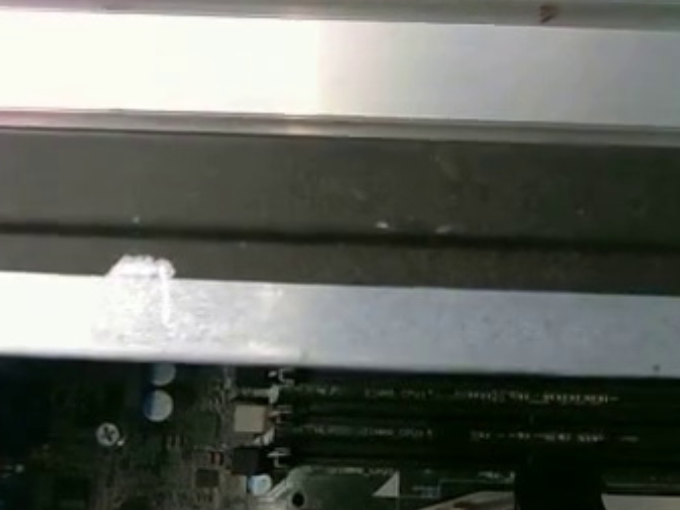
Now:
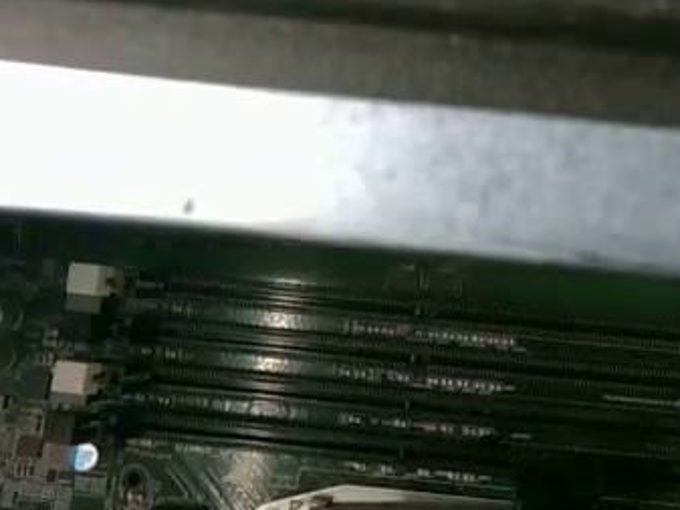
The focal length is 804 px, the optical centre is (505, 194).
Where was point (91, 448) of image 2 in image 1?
[266, 477]
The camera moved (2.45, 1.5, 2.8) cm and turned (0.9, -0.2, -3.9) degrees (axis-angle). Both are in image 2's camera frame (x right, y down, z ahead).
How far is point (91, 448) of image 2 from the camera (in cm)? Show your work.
Match in image 1: (266, 477)
Lens distortion: small
Corrected for the turn = (266, 477) rotated by (-0.9, 0.2, 3.9) degrees = (249, 474)
Parallax in x = 249 − 91 = 158 px
Pixels from centre = 249 − 505 = -256 px
Depth = (focal length × move right − pixels from centre × move ahead) ÷ parallax = (804 × 2.45 − (-256) × 2.8) ÷ 158 = (1969.8 − (-716.8)) ÷ 158 = 2686.6 ÷ 158 = 17.0 cm
